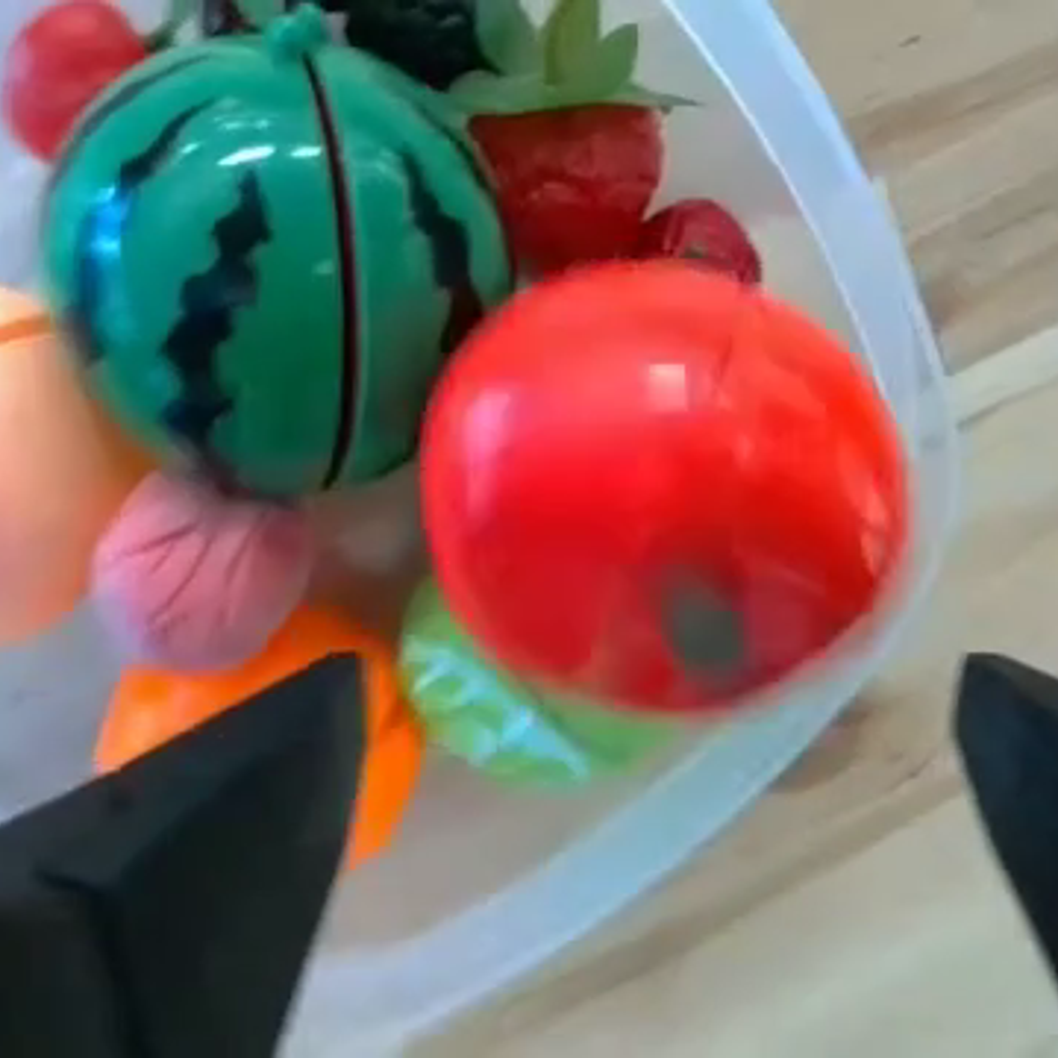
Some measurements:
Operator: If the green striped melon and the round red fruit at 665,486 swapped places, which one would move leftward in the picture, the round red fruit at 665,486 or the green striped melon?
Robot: The round red fruit.
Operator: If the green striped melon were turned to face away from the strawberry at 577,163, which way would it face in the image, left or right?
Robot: Left.
